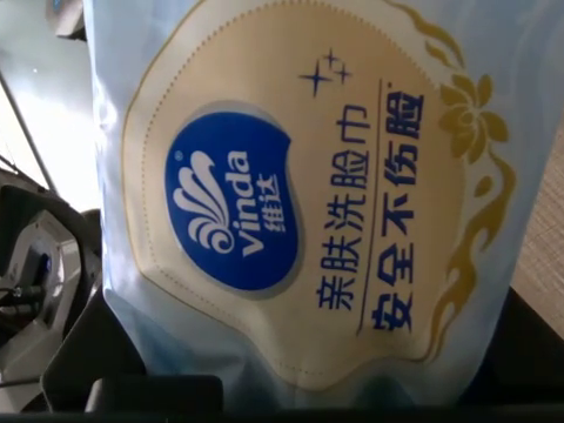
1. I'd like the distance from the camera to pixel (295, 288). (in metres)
0.067m
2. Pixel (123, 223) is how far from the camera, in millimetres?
68mm
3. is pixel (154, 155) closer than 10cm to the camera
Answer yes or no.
Yes
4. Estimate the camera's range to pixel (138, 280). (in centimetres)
7.1cm
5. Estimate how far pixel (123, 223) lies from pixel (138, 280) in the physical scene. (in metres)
0.011m
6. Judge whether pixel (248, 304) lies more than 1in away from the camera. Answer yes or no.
Yes
